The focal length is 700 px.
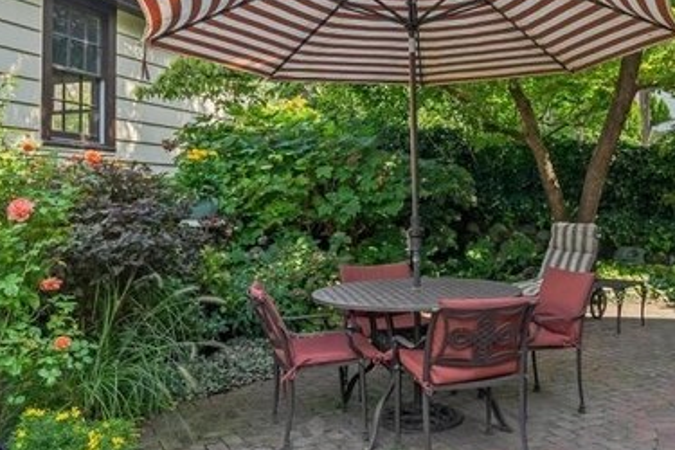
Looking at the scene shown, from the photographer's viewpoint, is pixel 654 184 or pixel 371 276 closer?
pixel 371 276

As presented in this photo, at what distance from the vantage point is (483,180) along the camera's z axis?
32.4 ft

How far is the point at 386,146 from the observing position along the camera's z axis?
920 cm

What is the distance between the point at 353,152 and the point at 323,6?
3415mm

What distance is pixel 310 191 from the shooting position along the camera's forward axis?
802 cm

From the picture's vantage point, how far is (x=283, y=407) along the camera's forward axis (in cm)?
480

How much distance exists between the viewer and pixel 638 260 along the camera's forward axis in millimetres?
9540

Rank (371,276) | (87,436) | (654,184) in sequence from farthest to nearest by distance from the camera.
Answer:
(654,184) > (371,276) > (87,436)

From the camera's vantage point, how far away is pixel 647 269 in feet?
30.1

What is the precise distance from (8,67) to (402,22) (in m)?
4.82

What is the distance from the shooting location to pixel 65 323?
4.18 metres

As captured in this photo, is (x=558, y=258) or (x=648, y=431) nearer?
(x=648, y=431)

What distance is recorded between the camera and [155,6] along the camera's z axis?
359 centimetres

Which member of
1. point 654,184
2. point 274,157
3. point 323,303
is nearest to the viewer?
point 323,303

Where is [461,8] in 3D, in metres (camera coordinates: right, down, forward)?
(0.85, -1.47, 4.68)

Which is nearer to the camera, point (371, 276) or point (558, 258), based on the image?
point (371, 276)

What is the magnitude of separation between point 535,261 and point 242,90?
14.7 ft

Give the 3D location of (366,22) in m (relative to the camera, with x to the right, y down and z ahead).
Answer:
(0.22, -1.49, 5.14)

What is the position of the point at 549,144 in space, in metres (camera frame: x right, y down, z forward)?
(3.15, -1.19, 10.09)

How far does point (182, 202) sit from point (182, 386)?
1.24 metres

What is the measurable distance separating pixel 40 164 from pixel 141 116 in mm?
5258

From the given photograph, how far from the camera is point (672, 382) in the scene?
492 centimetres

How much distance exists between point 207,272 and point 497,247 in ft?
15.6
